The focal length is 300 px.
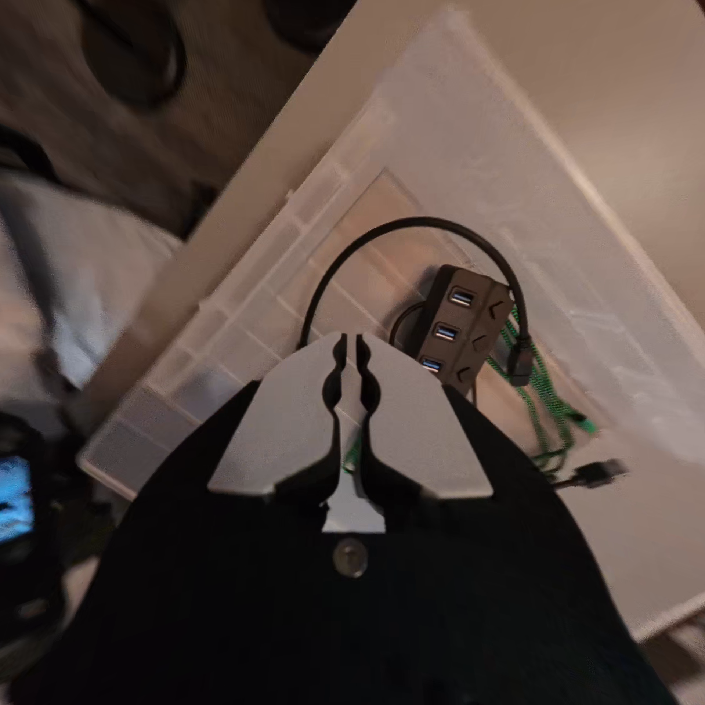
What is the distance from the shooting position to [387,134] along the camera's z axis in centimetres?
14.3

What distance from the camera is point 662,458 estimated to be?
0.201 m

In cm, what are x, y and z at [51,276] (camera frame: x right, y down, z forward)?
(-30.4, -7.7, 29.9)

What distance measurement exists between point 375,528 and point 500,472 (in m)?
0.241

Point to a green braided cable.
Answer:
(560,410)

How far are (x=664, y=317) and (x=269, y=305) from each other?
0.661ft

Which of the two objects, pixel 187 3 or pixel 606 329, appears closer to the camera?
pixel 606 329

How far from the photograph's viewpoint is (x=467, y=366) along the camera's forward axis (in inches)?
7.37

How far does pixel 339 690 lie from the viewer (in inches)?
1.48

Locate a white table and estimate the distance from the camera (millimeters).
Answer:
(648, 95), 177 millimeters

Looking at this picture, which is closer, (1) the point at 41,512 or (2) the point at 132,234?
(1) the point at 41,512

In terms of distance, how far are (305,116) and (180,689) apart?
0.232 m

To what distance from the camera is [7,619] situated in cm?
10.2

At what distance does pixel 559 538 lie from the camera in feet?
0.189

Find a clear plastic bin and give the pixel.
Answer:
(496, 172)

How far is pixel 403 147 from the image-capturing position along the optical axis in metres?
0.153

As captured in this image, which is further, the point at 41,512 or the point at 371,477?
the point at 41,512

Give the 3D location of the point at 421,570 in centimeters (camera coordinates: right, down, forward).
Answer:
(1.1, 3.6, 4.9)

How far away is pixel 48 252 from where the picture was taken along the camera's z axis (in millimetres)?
300

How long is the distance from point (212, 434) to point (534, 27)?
0.262 m

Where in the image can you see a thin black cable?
[381,228]

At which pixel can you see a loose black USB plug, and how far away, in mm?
(599, 473), 209 mm
